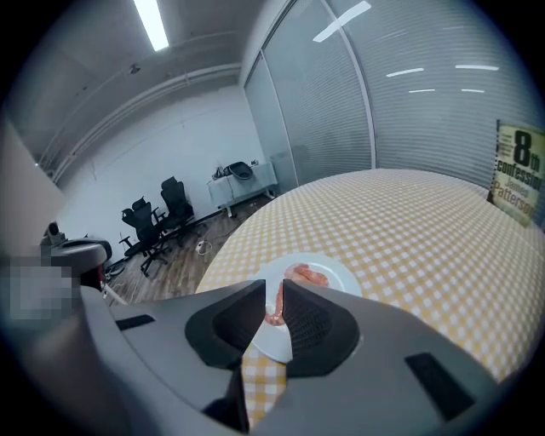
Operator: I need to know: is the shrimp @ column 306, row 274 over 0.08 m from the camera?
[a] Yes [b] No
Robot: [a] Yes
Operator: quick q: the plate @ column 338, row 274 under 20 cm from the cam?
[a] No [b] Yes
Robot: [b] Yes
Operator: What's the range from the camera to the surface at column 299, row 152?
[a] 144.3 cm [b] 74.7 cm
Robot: [a] 144.3 cm
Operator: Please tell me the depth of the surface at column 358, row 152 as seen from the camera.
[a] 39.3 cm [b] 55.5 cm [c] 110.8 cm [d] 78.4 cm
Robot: [d] 78.4 cm
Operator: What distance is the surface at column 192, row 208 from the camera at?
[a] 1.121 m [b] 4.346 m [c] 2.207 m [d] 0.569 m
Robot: [c] 2.207 m
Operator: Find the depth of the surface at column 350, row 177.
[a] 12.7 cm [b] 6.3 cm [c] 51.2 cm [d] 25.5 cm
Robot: [c] 51.2 cm
